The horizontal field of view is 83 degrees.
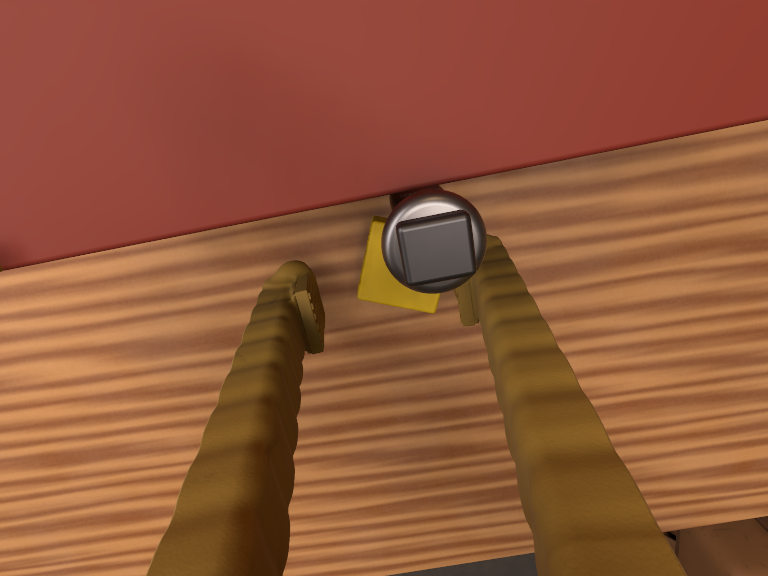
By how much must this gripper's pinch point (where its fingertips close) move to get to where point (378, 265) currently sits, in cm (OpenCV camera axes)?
(-0.4, -1.1, 2.5)

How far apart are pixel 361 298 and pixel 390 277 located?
0.022 meters

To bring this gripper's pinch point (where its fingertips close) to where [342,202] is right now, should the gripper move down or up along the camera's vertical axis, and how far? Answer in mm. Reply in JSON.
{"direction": "up", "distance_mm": 23}

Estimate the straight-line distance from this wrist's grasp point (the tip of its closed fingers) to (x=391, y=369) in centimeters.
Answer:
9.2

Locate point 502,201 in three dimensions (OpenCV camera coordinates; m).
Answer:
(0.072, -0.052, 0.265)

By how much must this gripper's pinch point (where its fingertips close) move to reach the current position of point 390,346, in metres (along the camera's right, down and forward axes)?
(0.004, 0.042, 0.064)

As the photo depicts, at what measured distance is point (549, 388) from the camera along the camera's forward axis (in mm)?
103

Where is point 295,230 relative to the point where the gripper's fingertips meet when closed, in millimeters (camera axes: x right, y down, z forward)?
(-55, -33, 34)

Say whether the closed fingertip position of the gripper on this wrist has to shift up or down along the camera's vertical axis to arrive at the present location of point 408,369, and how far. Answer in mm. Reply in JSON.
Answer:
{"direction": "down", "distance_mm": 59}

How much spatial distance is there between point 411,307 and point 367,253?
0.143 ft

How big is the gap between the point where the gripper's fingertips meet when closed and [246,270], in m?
0.098

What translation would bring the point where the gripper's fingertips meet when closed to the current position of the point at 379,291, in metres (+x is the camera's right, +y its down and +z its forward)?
(-0.003, 0.005, 0.031)

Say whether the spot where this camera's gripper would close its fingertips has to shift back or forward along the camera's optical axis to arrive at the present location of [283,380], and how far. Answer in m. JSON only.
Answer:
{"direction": "back", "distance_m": 0.094}

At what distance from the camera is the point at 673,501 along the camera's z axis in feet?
1.159

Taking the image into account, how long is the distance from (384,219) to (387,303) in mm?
51

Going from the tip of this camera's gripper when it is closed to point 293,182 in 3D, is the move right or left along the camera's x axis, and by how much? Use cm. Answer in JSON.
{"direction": "left", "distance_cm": 2.7}

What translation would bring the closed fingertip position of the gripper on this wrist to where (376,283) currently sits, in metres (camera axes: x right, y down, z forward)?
(-0.005, 0.000, 0.029)

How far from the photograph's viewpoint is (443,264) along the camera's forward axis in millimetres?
117

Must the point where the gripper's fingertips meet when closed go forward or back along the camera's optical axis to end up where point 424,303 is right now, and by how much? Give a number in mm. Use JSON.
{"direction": "forward", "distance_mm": 34}

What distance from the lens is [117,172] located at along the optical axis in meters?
0.124
